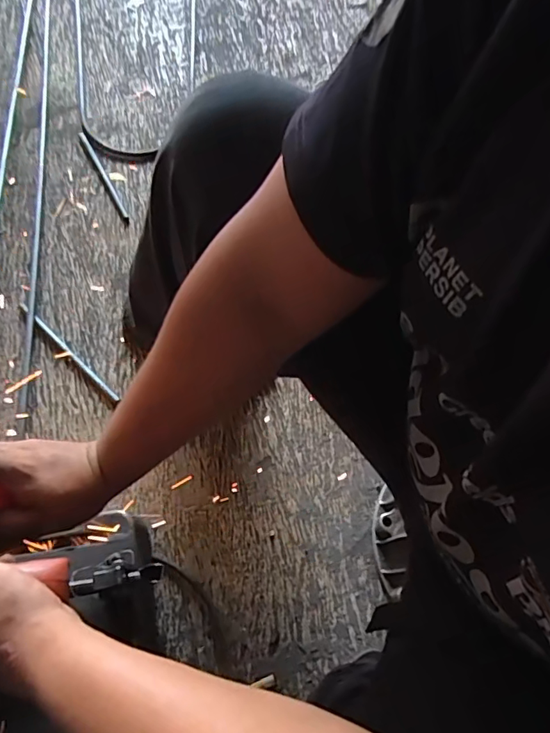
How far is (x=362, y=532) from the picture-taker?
2.243 ft

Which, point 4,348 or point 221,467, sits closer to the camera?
point 221,467

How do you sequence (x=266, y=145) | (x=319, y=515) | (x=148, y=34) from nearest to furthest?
(x=266, y=145) < (x=319, y=515) < (x=148, y=34)

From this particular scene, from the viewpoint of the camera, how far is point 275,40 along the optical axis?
48.44 inches

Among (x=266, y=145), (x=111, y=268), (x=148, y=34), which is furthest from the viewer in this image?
(x=148, y=34)

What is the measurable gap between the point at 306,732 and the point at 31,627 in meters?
0.16

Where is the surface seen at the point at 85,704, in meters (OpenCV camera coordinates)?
(-0.094, 0.169, 0.235)

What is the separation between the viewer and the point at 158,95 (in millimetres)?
1099

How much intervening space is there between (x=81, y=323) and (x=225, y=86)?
0.55m

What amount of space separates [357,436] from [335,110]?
307 mm

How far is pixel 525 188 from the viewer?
0.17 meters

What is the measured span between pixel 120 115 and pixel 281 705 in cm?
112.0

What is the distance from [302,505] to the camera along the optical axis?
2.298ft

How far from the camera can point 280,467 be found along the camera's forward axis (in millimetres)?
728

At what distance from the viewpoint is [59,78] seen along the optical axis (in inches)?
43.09

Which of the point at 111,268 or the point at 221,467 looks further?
the point at 111,268

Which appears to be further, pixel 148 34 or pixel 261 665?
pixel 148 34

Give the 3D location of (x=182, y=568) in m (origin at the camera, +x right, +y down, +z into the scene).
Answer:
(-0.126, 0.276, 0.651)

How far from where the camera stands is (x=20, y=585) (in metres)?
0.28

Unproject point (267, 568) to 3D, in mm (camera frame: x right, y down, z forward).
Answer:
(-9, 277, 657)

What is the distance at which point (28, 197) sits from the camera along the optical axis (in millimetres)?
951

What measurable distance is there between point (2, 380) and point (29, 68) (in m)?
0.73

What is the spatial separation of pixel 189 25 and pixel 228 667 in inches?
53.34
